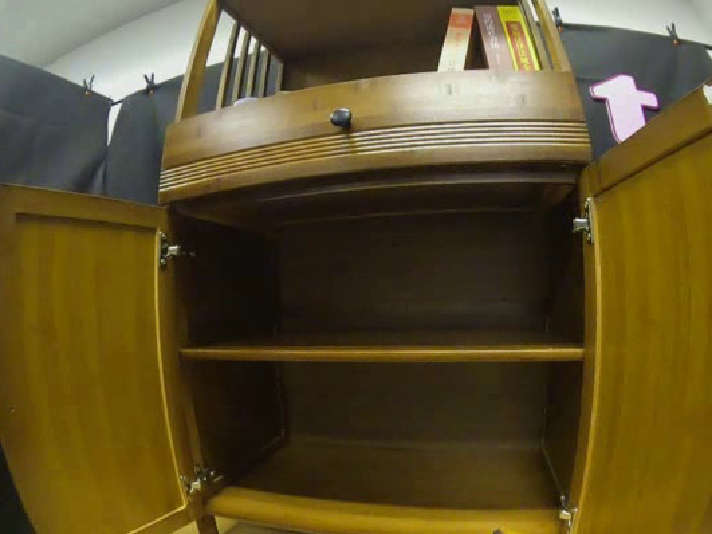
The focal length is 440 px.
Q: What distance is the spot at pixel (89,179) from the camera at, in mm?
A: 1187 mm
Q: How far is the spot at pixel (679,446) from where the picture was taken, in mm?
A: 213 mm
Q: Looking at this photo, what's the depth of the spot at pixel (423,128), in mm?
A: 497 mm
Q: Compute the depth of the spot at pixel (384,153) in camera coordinates. Measure in mm.
A: 504 mm
Q: please estimate depth for the spot at pixel (173,514)
Measure in mm.
A: 492 mm
